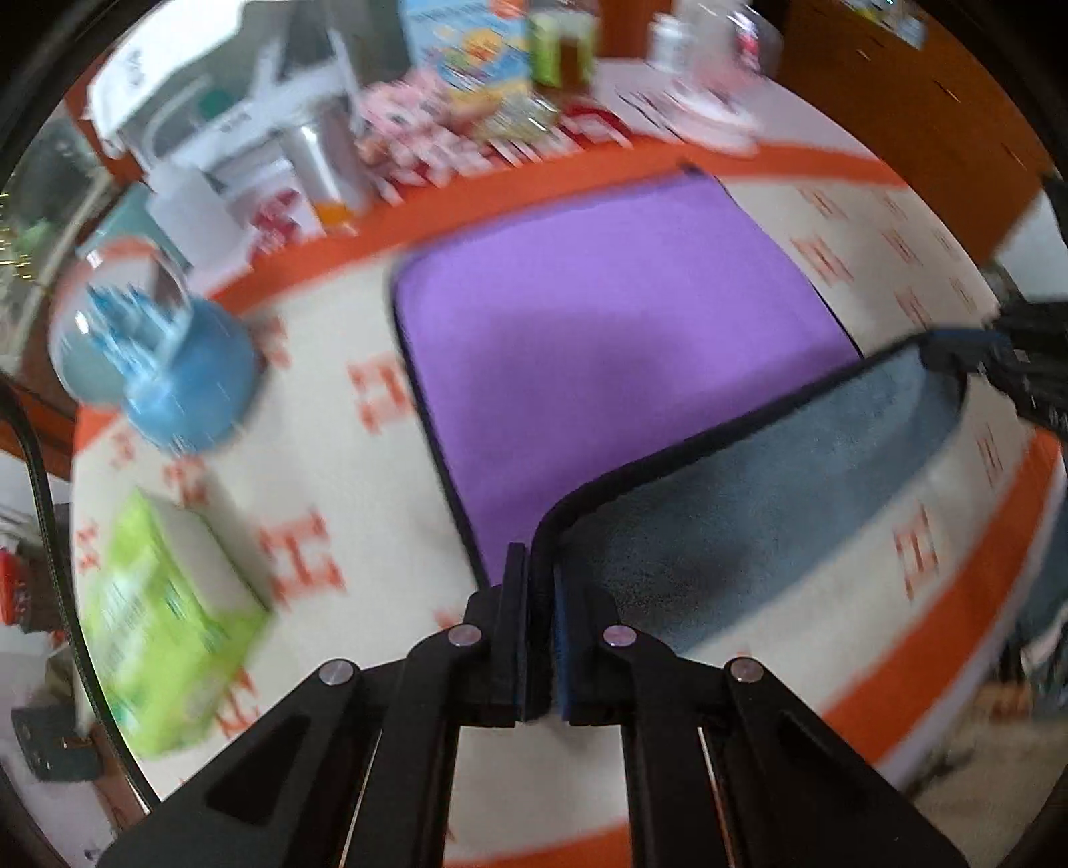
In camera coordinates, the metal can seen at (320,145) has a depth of 0.197 meters.
